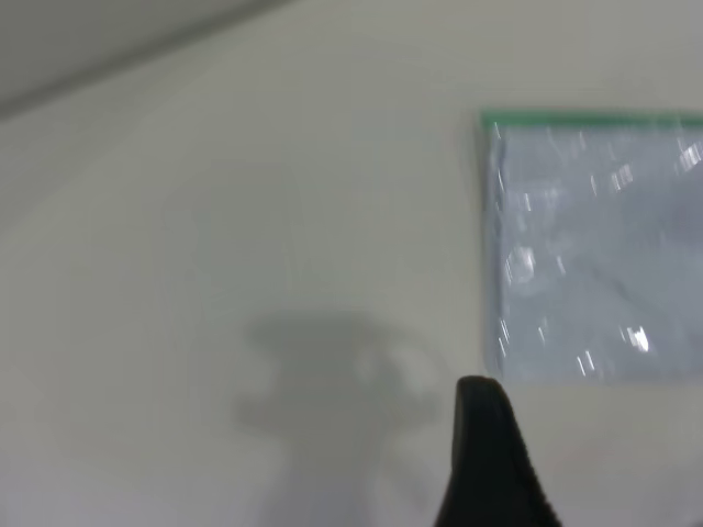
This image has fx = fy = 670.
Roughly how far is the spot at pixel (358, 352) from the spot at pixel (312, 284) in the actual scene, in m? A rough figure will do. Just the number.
0.07
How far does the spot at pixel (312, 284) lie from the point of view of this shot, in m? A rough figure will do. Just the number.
0.57
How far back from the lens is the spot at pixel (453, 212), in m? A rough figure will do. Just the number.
0.58
